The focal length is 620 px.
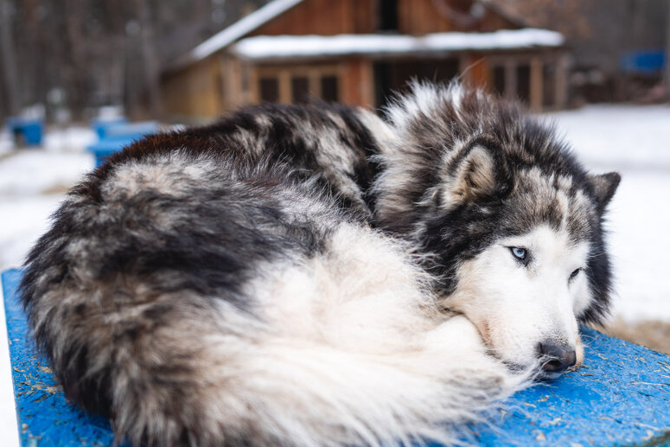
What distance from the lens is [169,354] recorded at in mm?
1096

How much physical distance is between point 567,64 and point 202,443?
22558 millimetres

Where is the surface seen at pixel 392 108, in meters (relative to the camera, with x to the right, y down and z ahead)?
(0.22, -0.45, 2.42)

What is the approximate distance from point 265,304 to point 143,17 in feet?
84.8

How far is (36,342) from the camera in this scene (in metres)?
1.41

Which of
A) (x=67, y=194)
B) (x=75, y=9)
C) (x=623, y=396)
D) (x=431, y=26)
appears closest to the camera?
(x=623, y=396)

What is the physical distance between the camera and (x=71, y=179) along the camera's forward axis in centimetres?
1064

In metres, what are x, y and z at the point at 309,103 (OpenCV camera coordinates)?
(-0.10, -0.48, 2.50)

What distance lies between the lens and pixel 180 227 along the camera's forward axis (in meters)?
1.35

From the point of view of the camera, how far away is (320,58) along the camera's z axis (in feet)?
56.4

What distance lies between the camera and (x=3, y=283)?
9.48 ft

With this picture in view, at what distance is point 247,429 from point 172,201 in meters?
0.61

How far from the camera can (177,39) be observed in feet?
115

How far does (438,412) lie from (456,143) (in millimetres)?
1087

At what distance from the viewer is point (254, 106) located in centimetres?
242

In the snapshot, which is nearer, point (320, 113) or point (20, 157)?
point (320, 113)

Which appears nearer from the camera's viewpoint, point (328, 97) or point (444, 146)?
point (444, 146)

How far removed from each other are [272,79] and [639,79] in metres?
14.6

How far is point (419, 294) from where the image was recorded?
5.61ft

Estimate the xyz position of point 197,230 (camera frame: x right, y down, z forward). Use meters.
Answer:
(-0.30, 0.02, 1.36)

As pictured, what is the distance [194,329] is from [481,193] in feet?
3.32

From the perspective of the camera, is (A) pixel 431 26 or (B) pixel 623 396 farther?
(A) pixel 431 26

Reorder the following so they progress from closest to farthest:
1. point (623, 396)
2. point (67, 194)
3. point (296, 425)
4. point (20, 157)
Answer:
point (296, 425) < point (623, 396) < point (67, 194) < point (20, 157)
